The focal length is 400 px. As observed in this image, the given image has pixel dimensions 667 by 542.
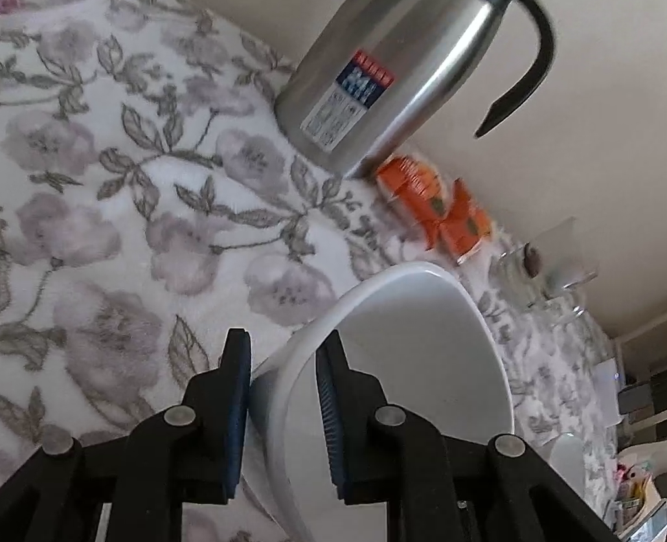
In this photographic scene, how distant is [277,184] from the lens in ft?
1.061

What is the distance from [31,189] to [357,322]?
21.6 centimetres

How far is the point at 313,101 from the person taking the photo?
12.67 inches

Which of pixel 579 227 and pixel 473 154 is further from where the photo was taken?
pixel 579 227

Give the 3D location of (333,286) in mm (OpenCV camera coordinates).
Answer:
(0, 12, 311)

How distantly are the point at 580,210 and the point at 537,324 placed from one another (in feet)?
0.643

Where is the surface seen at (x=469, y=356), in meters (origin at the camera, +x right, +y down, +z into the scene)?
(0.060, 0.038, 0.165)

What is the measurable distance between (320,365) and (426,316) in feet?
0.211

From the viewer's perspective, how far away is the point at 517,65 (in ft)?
1.287

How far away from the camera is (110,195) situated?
23.1 cm

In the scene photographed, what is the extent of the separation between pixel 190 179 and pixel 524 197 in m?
0.468

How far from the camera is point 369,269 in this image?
0.333m

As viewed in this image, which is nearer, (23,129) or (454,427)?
(454,427)

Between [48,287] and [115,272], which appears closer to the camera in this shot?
[48,287]

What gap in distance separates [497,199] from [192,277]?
46.0 cm

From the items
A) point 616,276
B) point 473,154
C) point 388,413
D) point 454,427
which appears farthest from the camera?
point 616,276

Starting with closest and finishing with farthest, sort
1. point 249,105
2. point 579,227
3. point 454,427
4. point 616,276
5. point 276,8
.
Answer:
point 454,427
point 249,105
point 276,8
point 579,227
point 616,276

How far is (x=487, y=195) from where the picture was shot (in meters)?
0.541

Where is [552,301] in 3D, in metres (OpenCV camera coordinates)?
(0.343, 0.052, 0.552)

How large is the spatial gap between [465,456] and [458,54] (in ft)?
0.992

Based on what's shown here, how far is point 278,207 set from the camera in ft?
1.020

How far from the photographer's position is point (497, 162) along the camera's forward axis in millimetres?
500

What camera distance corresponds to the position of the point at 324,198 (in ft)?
1.151
